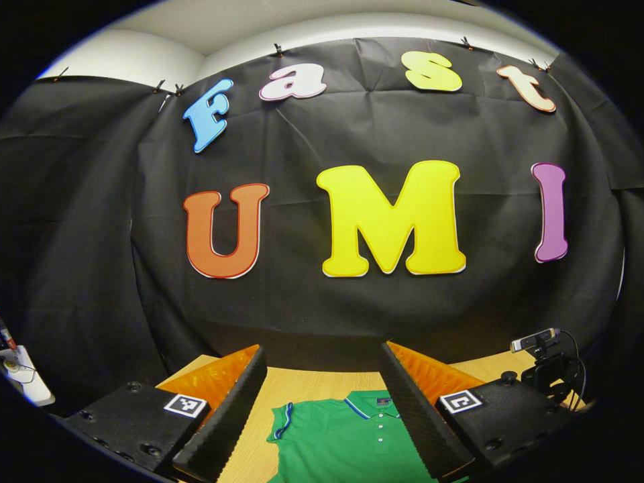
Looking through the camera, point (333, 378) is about 0.49 m away.
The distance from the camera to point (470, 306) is 0.42 m.
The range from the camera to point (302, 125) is 0.49 m.
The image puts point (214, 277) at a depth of 0.54 m.
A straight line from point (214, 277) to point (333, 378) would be 0.46 m long.
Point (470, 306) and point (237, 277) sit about 0.61 m from each other.
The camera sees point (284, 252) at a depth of 0.51 m.
